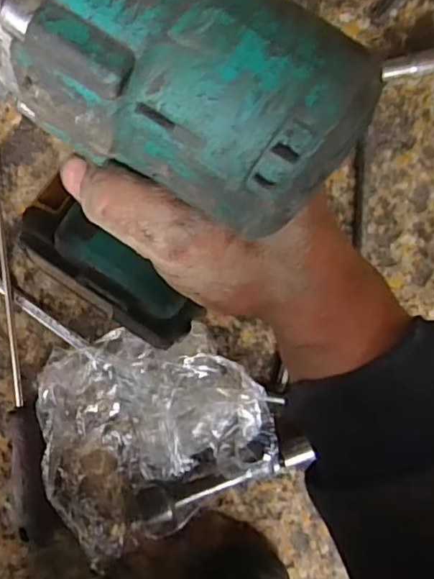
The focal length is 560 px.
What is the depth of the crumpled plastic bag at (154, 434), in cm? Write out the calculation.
Edges: (54, 509), (259, 383)
Physical span ~ 19.4 cm
Span in pixels = sqrt((259 - 54)**2 + (509 - 383)**2) = 241 px
Depth = focal length * physical span / span in pixels = 560 * 19.4 / 241 = 45.1 cm
